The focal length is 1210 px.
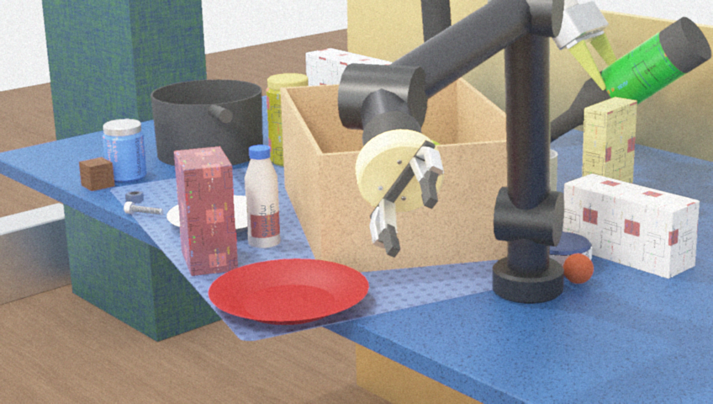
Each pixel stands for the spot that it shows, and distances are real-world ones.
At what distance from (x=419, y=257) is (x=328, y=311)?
201 mm

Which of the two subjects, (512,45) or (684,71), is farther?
(684,71)

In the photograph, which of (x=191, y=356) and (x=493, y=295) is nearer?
(x=493, y=295)

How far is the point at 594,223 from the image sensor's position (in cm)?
168.4

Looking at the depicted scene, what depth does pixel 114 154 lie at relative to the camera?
2052 mm

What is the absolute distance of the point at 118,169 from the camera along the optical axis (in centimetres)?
206.0

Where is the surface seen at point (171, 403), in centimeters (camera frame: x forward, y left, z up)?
(299.0, 45.5, -49.6)

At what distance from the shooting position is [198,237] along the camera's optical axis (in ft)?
5.394

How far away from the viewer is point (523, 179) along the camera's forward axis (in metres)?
1.500

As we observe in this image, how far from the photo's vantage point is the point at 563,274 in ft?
5.130

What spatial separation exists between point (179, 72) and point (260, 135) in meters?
1.035

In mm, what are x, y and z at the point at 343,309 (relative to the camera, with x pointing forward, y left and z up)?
(1481, 16, -131)

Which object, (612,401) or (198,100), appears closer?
(612,401)

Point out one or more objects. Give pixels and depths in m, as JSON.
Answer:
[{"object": "box", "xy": [206, 210], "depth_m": 1.635}, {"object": "nut", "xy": [134, 196], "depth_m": 1.958}]

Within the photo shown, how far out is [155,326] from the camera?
10.855ft

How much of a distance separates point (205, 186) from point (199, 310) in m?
1.816

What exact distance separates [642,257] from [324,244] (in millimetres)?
429

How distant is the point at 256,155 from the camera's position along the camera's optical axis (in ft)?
5.647
